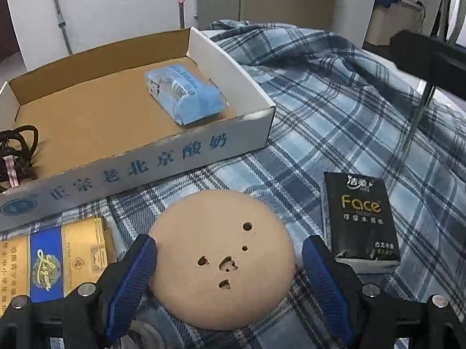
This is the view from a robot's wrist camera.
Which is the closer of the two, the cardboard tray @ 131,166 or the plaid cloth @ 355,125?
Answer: Should be the cardboard tray.
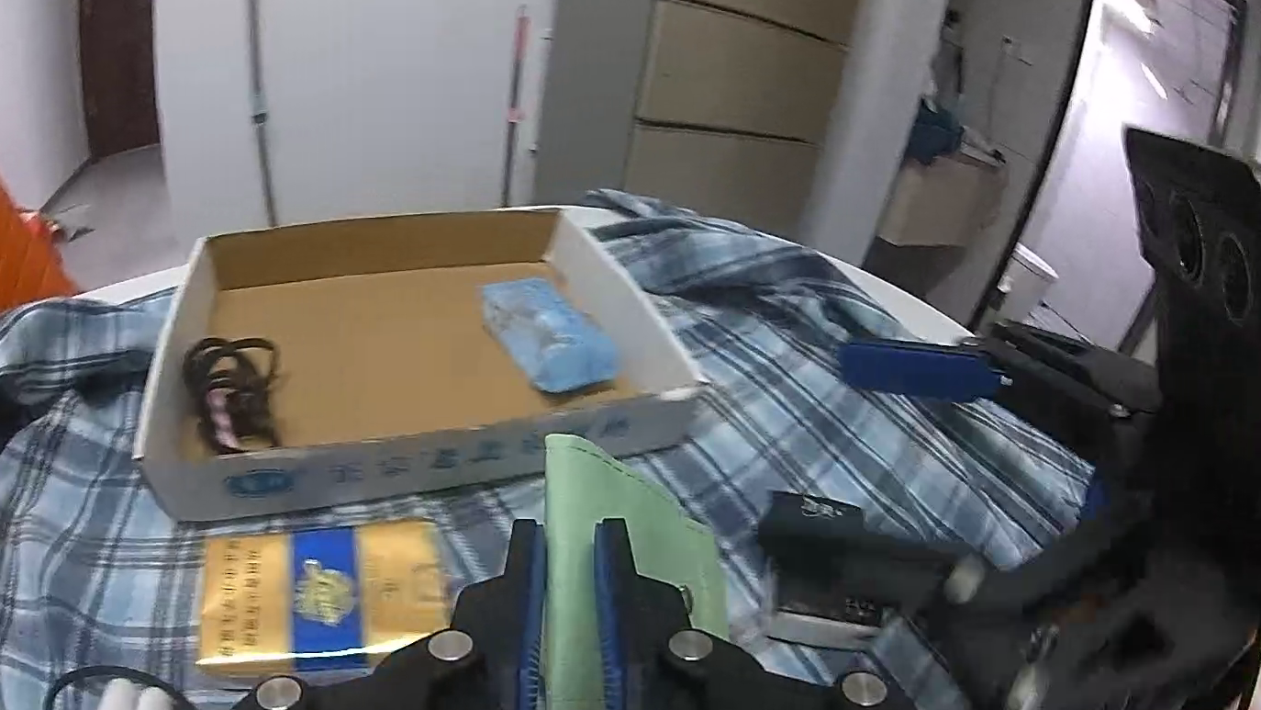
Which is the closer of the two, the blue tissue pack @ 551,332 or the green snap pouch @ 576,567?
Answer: Should be the green snap pouch.
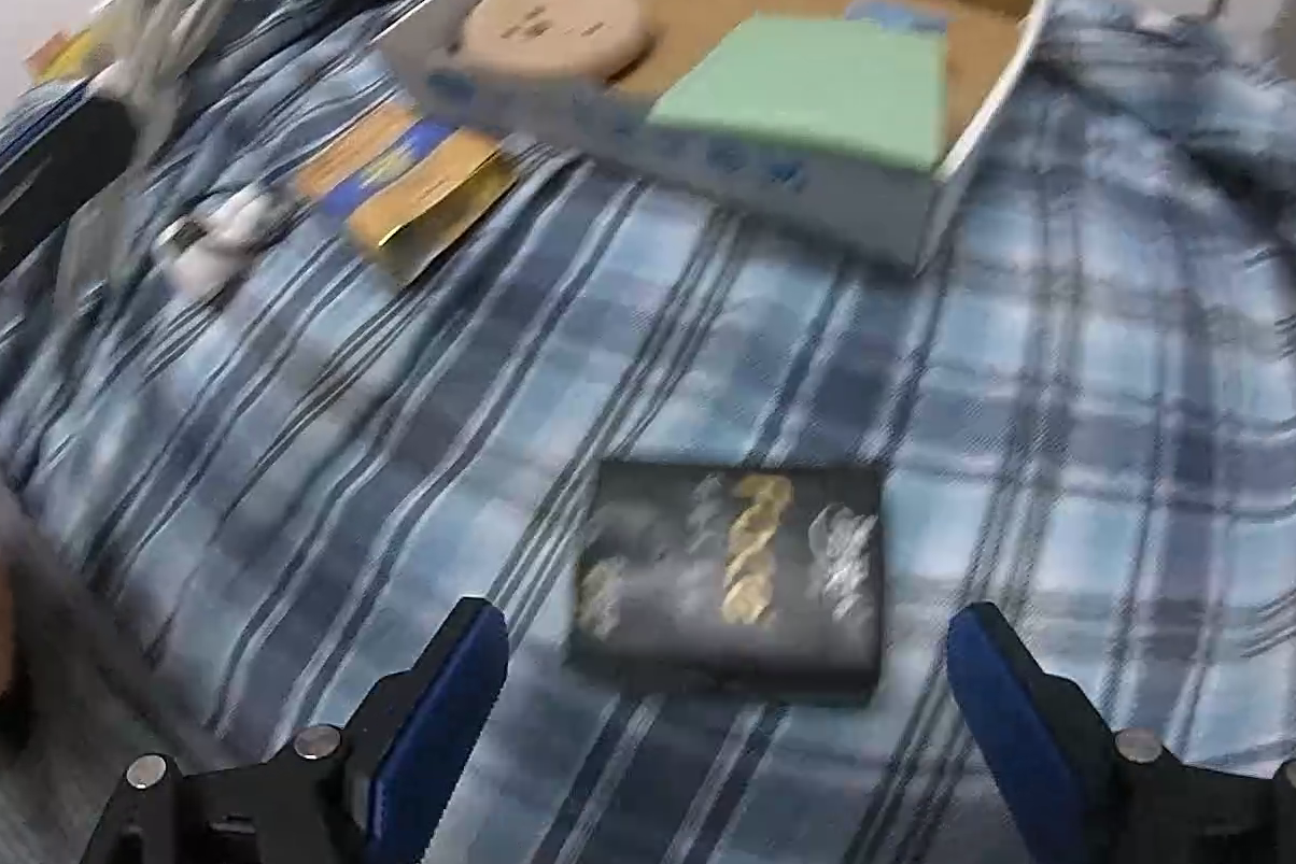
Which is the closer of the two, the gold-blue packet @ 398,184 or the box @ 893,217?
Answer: Should be the box.
